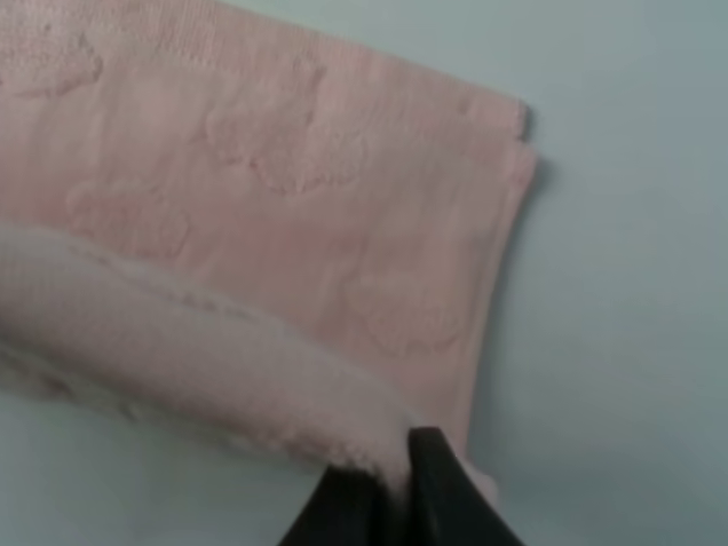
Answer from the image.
Give the 3D distance separating the pink towel @ (284, 182) and the surface at (246, 306). Report lengths in inches. A rough figure will do. Number only.

2

Distance of the surface at (558, 81) from the lens in inches? A rough figure will do. Number only.

10

